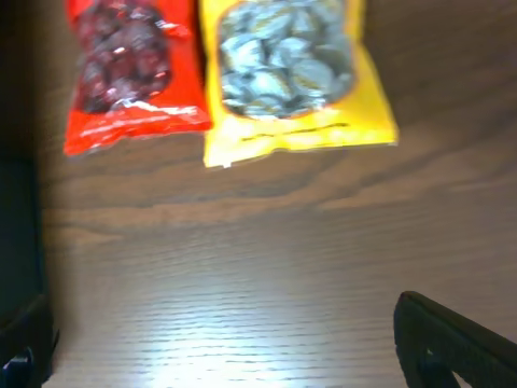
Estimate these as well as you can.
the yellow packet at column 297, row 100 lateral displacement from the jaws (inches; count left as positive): -1.8
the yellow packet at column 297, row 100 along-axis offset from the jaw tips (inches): 5.3
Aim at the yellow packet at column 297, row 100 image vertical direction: up
